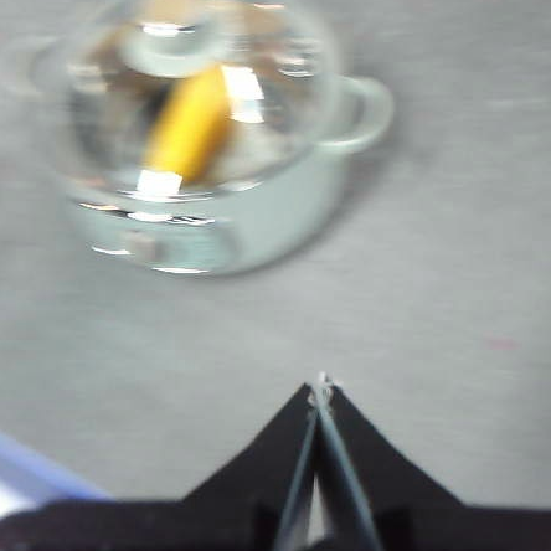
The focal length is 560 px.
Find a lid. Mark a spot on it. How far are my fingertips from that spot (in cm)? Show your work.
Where the fingertips would meet: pixel (328, 422), depth ≈ 12.3 cm
Lid: pixel (183, 94), depth ≈ 47.9 cm
Ahead = object depth − fingertip depth = 47.9 − 12.3 = 35.6 cm
Right of the fingertips ≈ -12.1 cm
Down from the fingertips ≈ -19.5 cm
Straight-line distance = √(ahead² + right² + down²) = √(35.6² + (-12.1)² + (-19.5)²) = 42.4 cm
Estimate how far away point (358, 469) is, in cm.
8.8
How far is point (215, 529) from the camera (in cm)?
5.4
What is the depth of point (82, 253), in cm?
52.4
